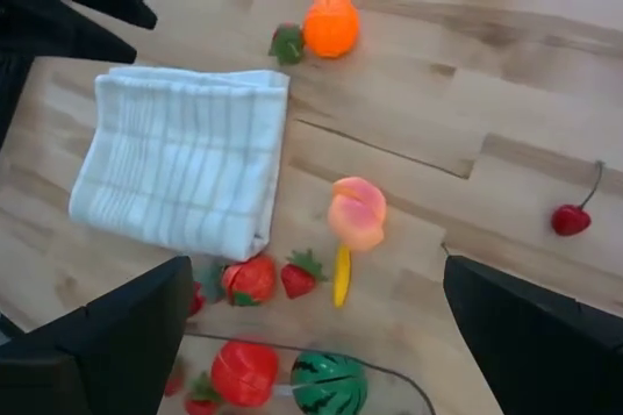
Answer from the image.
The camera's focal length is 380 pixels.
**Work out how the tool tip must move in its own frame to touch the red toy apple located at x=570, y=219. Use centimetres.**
right by 19, down by 5, forward by 16

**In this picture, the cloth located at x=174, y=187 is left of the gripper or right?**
left

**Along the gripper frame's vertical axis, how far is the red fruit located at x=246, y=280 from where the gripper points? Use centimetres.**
down by 12

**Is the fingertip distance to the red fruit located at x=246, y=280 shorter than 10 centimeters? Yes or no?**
no

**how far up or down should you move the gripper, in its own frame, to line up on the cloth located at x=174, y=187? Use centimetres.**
down by 6

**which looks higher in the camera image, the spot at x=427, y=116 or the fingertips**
the spot at x=427, y=116

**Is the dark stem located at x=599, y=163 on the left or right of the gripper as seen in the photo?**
right

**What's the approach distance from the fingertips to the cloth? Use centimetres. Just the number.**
27

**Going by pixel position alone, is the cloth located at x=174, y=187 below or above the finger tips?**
above

